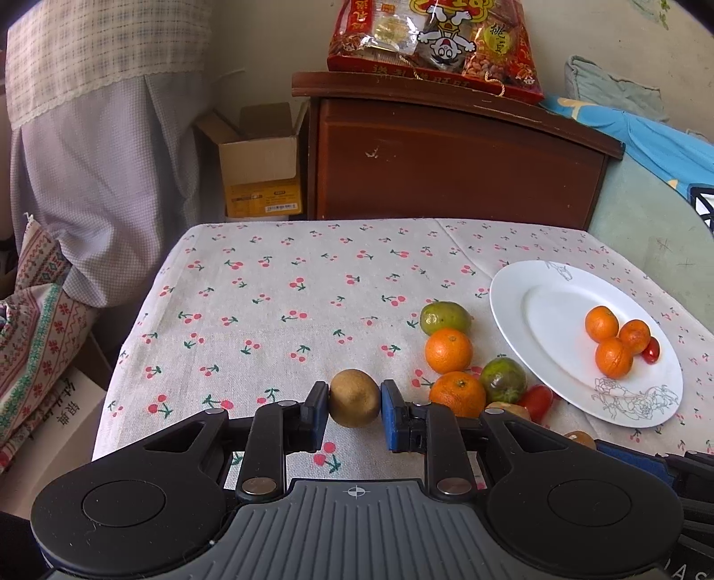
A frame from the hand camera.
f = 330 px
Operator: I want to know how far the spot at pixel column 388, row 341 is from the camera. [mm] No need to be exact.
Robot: 223mm
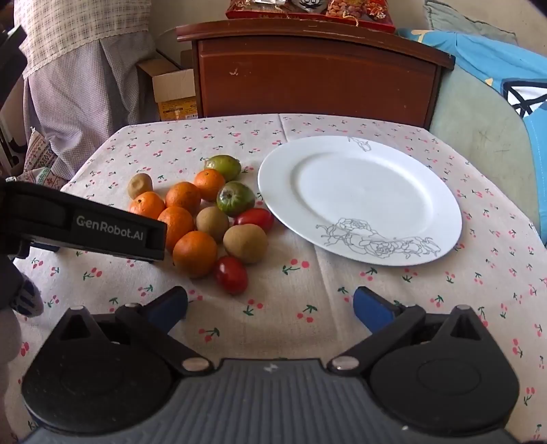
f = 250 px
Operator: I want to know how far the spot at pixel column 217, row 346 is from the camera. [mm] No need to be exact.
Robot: 131mm
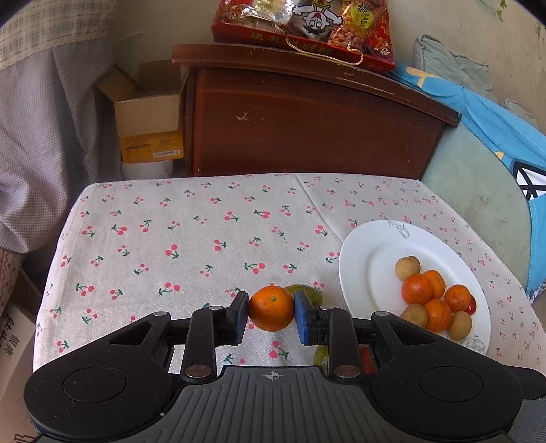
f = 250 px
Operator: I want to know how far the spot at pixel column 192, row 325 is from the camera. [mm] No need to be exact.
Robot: 85mm
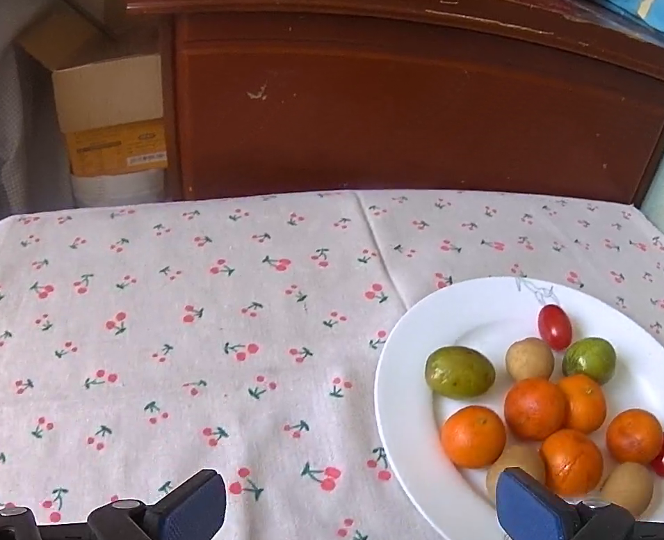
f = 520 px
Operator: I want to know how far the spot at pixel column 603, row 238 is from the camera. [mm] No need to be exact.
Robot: 403mm
